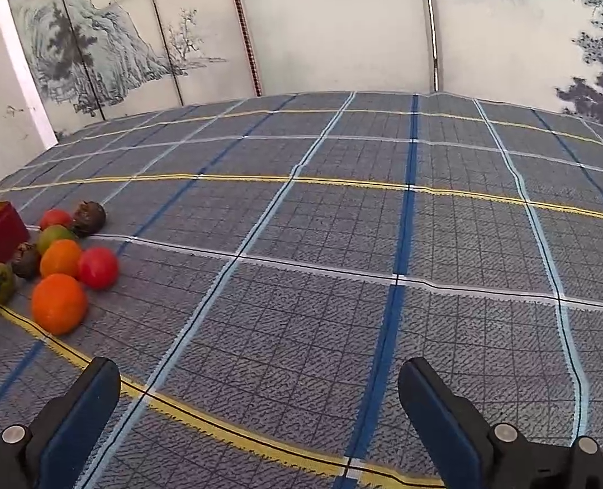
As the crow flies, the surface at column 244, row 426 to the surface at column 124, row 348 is 8.9 cm.
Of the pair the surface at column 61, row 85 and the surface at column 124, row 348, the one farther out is the surface at column 61, row 85.
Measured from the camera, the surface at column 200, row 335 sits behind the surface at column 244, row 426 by 4.4 cm.
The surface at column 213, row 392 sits 14.7 cm from the camera.
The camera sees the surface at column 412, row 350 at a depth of 15.2 cm.
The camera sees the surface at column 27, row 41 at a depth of 114.7 cm.
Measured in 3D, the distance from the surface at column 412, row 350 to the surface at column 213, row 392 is 9.6 cm.
